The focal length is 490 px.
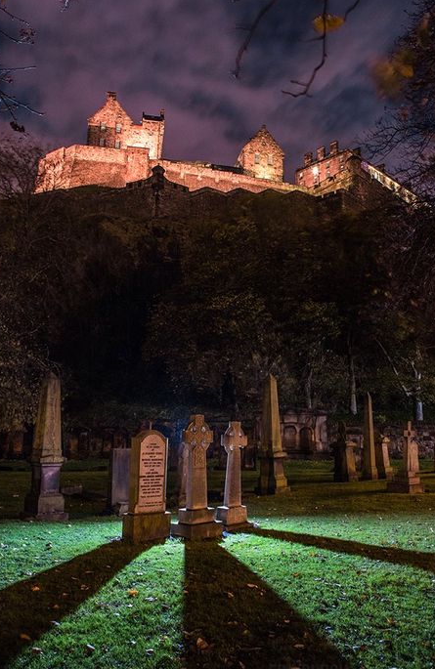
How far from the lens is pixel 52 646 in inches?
135

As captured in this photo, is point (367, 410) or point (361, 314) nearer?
point (367, 410)

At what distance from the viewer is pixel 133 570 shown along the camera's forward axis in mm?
5219

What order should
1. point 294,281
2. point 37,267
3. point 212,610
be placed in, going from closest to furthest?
point 212,610
point 37,267
point 294,281

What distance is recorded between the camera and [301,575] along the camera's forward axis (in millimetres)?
5014

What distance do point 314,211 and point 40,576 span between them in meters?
49.8

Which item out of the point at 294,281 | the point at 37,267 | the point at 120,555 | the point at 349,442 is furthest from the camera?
the point at 294,281

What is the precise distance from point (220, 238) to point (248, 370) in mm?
12265

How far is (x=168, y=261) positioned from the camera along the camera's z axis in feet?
138

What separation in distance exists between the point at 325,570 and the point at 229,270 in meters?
29.0

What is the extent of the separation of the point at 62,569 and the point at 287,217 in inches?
1767

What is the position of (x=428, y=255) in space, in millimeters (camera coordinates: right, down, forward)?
(3421, -1284, 7921)

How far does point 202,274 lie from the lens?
3290cm

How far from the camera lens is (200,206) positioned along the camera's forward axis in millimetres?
52642

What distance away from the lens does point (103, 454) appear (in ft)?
70.4

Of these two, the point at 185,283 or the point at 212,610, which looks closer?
the point at 212,610

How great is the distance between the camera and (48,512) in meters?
8.88

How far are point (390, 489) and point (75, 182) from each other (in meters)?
65.9

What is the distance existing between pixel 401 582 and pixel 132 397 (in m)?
30.2

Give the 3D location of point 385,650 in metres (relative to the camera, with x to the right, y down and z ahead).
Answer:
(1.16, 2.19, 3.37)

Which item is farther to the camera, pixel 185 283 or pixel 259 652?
pixel 185 283

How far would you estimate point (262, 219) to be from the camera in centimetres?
4647

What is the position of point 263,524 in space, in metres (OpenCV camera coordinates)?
(0.77, 3.20, 8.18)
